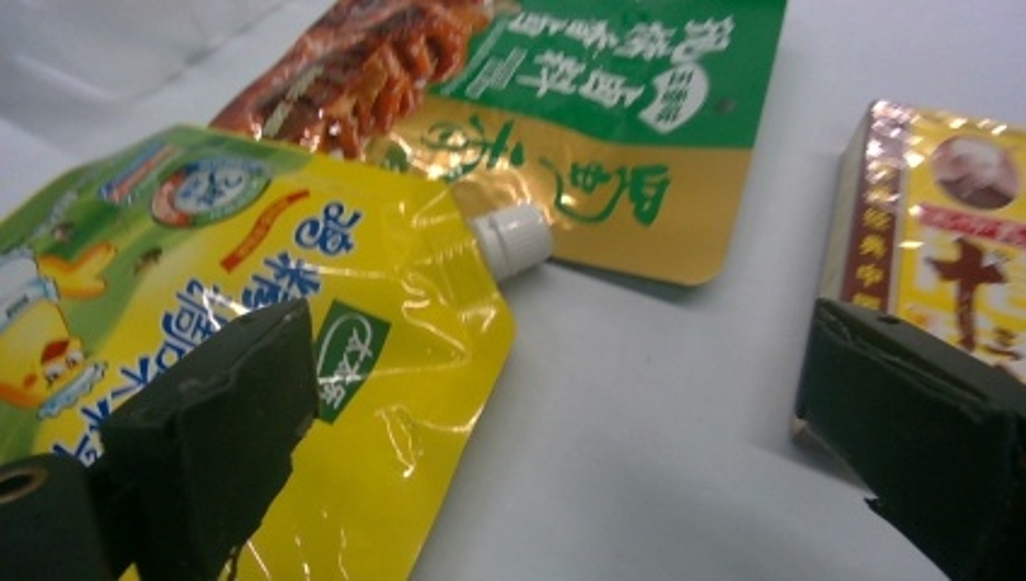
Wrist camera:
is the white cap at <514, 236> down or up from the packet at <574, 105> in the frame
down
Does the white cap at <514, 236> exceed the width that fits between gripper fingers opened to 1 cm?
yes
